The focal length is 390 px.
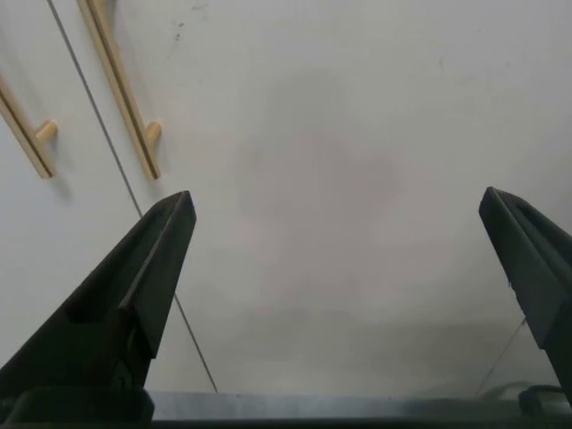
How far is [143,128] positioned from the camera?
0.885ft

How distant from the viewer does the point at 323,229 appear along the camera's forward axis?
1.112 feet

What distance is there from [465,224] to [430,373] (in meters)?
0.300

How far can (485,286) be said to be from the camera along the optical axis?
0.382 metres

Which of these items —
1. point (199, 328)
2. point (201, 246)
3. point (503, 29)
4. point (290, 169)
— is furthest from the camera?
point (199, 328)

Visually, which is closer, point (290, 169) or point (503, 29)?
point (503, 29)

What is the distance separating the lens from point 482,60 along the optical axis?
9.01 inches

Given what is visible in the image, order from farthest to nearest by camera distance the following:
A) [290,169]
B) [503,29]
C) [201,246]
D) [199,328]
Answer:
[199,328] → [201,246] → [290,169] → [503,29]

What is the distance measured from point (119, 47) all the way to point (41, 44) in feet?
0.155

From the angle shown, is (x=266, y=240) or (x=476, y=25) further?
(x=266, y=240)

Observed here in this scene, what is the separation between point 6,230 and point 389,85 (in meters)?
0.351

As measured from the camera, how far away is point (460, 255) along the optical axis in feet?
1.155

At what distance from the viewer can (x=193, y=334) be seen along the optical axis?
0.482 metres

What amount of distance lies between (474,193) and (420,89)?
0.106m

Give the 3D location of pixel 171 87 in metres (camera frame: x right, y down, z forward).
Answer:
(-0.074, -0.082, 0.255)

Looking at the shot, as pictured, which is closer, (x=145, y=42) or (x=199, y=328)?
(x=145, y=42)

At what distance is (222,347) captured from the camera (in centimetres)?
50.3

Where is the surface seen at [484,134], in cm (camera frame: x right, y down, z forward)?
(13.8, -5.6, 26.3)

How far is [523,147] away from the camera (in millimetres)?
269

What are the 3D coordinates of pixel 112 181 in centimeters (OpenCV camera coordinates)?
(-13.6, -2.6, 31.4)

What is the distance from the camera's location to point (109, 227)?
35.2cm

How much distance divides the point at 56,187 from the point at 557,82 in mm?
372

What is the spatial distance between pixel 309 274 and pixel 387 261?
0.256 feet
